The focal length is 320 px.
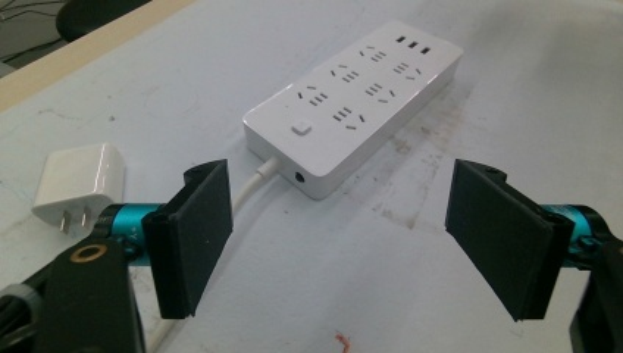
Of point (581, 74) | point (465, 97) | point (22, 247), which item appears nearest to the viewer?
point (22, 247)

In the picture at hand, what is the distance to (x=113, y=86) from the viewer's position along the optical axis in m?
0.316

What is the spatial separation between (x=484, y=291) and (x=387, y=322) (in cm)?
6.7

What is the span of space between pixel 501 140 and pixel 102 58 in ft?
1.349

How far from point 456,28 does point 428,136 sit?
19.7cm

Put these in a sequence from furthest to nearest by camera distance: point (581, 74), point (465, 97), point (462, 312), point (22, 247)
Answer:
point (581, 74) → point (465, 97) → point (22, 247) → point (462, 312)

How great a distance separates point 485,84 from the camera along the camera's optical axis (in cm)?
32.4

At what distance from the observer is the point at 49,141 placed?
27.1 cm

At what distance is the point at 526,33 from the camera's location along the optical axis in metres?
0.385

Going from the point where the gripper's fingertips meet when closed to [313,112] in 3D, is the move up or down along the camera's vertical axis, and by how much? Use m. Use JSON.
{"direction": "up", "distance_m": 0.058}

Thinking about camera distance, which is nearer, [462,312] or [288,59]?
[462,312]

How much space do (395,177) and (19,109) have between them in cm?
34.7

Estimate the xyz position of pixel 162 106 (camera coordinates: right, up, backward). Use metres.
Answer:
(-0.140, 0.066, -0.298)

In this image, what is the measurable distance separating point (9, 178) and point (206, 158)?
0.152 meters

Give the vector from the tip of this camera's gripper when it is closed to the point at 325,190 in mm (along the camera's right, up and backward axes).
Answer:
(0, -3, -118)

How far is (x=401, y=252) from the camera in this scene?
0.215 metres

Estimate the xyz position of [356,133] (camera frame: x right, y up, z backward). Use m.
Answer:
(0.033, 0.033, -0.240)

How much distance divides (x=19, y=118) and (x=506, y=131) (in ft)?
1.444

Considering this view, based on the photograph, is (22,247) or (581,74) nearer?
(22,247)

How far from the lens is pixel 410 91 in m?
0.270

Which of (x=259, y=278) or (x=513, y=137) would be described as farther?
(x=513, y=137)

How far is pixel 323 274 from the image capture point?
205 mm

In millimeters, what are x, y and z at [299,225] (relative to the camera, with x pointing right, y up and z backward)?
(-9, -35, -226)

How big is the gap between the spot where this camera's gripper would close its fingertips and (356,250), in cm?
11.2

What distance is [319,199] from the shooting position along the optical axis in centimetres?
23.7

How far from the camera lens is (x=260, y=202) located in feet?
0.777

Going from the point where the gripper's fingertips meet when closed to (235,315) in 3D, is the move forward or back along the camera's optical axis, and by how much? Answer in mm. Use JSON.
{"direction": "forward", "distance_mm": 75}
